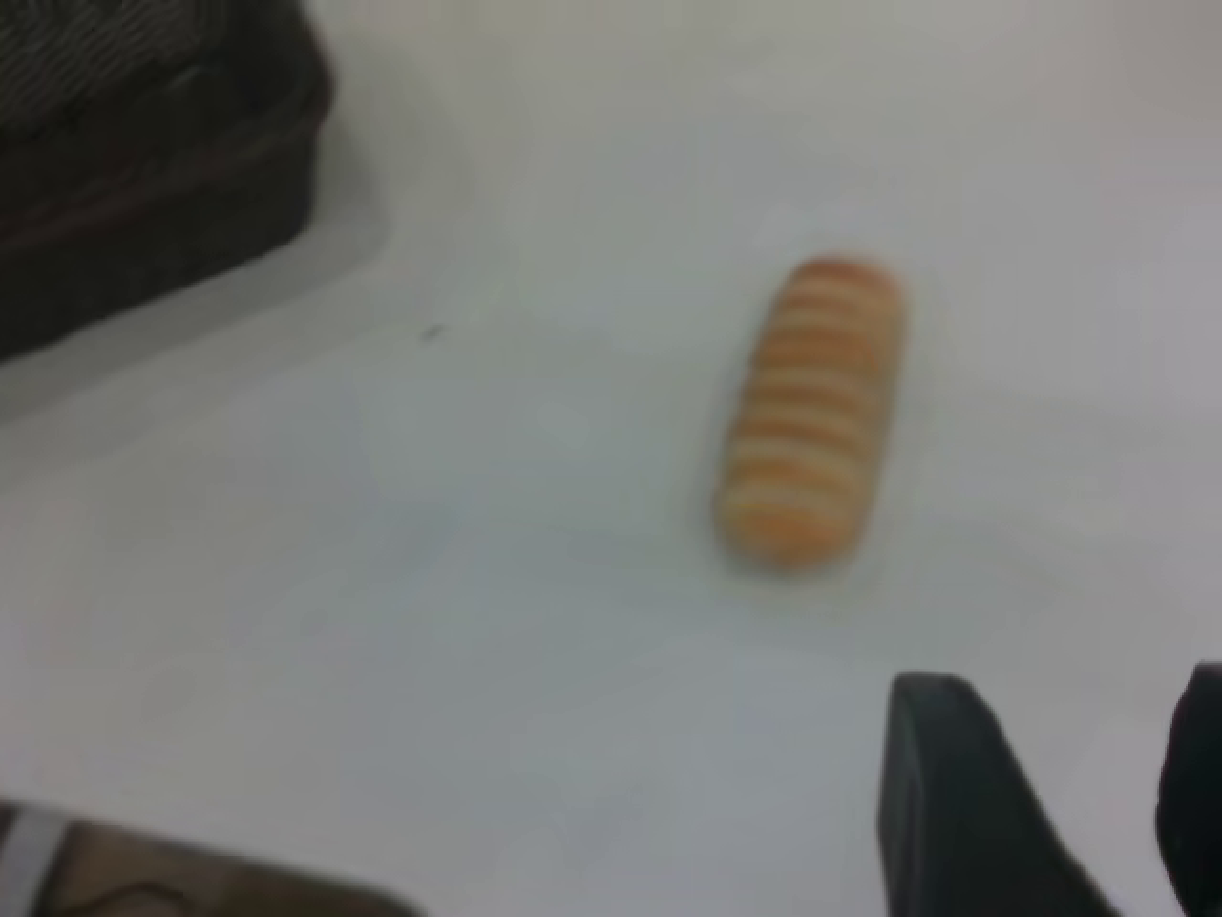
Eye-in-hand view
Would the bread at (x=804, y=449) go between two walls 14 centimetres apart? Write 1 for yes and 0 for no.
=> 1
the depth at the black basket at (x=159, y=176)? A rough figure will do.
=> 51 centimetres.
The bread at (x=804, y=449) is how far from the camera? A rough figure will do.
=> 45 centimetres.
